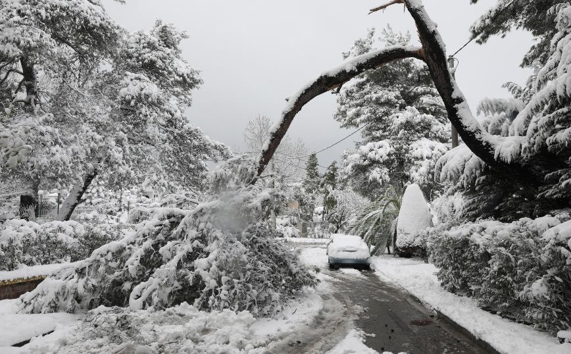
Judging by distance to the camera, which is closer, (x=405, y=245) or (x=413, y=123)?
(x=405, y=245)

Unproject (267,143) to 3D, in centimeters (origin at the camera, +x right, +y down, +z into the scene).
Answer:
(-42, -79, 794)

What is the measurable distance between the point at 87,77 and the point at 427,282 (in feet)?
49.3

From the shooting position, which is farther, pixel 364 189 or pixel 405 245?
pixel 364 189

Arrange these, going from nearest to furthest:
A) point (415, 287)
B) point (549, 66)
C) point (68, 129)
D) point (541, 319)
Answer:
point (541, 319) → point (549, 66) → point (415, 287) → point (68, 129)

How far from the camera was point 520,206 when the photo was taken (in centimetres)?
690

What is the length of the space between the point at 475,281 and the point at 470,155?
2.74 meters

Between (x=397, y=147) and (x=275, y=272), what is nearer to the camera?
(x=275, y=272)

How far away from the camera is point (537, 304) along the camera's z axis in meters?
4.41

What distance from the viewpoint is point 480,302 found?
6.39 meters

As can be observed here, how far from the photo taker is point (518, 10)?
40.2 ft

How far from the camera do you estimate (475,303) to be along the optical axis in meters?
6.59

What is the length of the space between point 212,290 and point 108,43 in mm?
12249

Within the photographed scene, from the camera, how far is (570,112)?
5.16m

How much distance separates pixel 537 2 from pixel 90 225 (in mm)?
16667

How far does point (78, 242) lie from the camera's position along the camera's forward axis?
9344 millimetres

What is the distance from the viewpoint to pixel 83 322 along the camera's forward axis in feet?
16.0

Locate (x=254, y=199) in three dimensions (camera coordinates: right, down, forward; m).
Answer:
(-0.60, 0.44, 6.76)

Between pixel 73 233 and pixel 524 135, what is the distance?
1097 centimetres

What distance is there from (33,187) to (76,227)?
10.7 ft

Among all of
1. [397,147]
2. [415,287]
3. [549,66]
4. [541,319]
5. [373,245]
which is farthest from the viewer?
[397,147]

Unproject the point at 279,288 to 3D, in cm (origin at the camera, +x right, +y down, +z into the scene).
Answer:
(-13, 225, 689)

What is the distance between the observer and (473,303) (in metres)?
6.68
